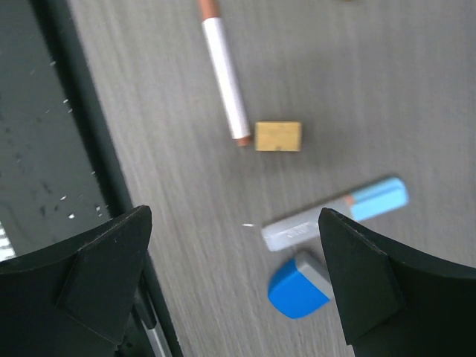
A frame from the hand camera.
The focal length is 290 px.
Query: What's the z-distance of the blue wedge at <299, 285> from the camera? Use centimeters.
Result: About 24.2 centimeters
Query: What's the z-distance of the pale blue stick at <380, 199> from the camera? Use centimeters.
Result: About 22.2 centimeters
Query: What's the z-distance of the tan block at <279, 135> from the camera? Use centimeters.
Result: About 21.8 centimeters
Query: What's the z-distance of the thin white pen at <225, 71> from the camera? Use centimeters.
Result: About 21.4 centimeters
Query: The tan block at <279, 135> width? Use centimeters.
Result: About 2.2 centimeters
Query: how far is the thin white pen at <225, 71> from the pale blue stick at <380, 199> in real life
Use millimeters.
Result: About 152 millimeters
